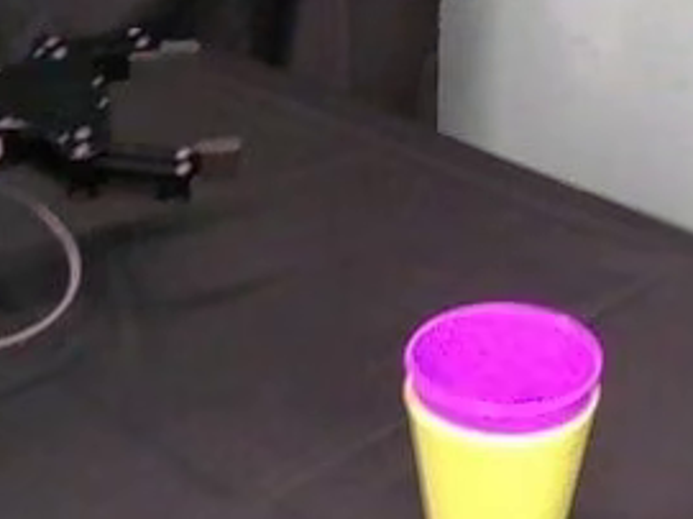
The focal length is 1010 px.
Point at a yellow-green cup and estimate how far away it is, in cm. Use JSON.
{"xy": [505, 377], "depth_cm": 36.1}
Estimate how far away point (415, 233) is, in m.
0.615
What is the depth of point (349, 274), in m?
0.568
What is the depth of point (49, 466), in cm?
41.9
